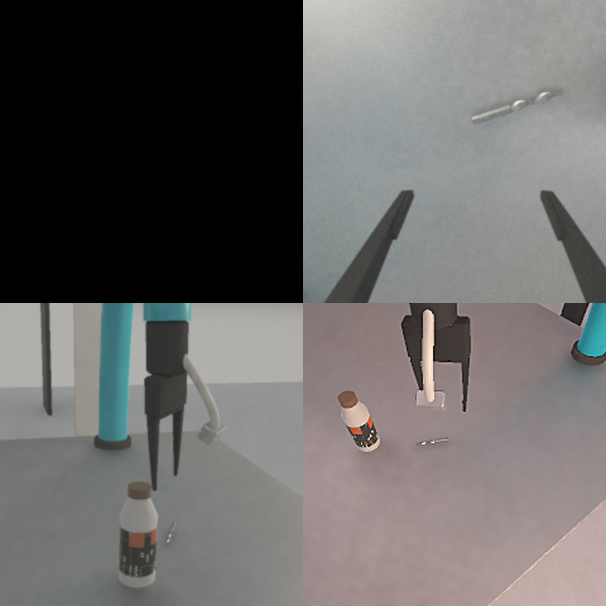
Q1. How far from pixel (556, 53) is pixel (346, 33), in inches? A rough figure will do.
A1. 6 inches

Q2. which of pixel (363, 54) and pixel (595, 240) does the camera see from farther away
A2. Pixel (595, 240)

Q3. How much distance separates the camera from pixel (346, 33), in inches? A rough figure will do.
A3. 6 inches

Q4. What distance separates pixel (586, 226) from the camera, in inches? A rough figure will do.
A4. 8 inches

